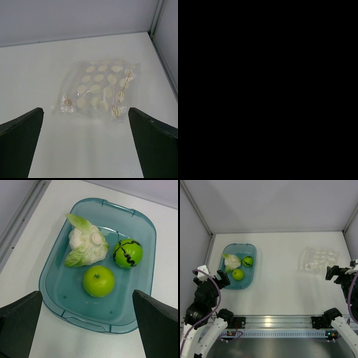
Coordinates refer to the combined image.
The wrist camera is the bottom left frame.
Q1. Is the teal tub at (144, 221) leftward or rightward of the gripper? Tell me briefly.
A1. Right, I think.

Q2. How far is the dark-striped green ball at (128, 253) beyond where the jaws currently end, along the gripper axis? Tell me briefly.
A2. Something like 22.4cm.

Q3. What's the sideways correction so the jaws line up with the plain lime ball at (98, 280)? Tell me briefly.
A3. It comes to 2.8cm right.

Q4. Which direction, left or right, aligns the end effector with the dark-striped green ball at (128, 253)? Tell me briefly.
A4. Right, as far as I can tell.

